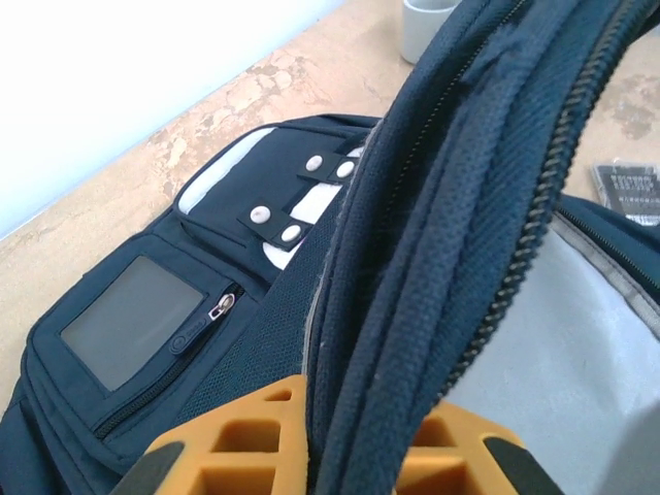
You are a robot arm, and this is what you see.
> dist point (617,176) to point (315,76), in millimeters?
367mm
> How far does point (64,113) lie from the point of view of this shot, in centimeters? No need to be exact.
43cm
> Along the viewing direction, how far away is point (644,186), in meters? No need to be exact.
0.38m
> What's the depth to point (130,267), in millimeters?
335mm
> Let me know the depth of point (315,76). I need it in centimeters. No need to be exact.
54cm
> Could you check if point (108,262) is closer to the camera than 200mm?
no
